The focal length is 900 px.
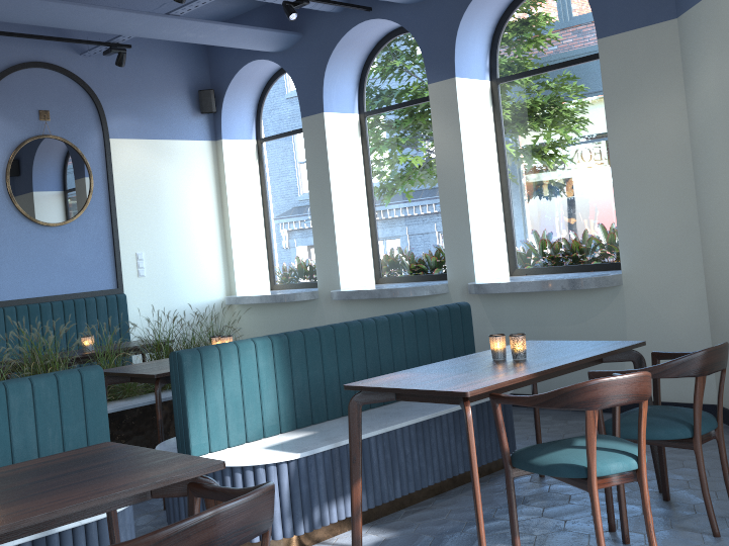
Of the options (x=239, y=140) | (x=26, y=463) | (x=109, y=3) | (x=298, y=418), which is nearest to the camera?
(x=26, y=463)

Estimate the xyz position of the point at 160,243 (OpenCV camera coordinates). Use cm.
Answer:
(-208, -30, 906)

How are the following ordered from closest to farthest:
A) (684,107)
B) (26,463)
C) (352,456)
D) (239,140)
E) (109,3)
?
1. (26,463)
2. (352,456)
3. (684,107)
4. (109,3)
5. (239,140)

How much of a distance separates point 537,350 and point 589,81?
322 cm

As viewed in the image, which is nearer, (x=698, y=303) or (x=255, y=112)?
(x=698, y=303)

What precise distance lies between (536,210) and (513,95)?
99 centimetres

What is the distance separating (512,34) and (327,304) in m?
3.02

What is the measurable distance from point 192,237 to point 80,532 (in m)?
6.20

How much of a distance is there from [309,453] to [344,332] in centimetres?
95

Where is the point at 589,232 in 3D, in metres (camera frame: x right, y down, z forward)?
(1.78, -0.33, 7.14)

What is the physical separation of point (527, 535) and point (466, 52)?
4.47 metres

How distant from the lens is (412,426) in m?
4.68

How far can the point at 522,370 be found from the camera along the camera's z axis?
3927mm

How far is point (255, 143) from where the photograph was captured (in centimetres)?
988

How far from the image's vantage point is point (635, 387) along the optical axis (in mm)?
3368

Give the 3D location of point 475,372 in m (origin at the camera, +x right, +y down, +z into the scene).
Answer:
(0.49, 0.44, 3.99)

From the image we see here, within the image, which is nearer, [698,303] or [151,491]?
[151,491]

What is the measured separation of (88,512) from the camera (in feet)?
8.27

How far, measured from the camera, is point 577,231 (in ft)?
23.7

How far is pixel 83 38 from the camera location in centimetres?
855

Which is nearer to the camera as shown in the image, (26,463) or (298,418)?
(26,463)

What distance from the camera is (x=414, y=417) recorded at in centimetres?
472

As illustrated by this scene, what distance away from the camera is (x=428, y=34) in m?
7.46
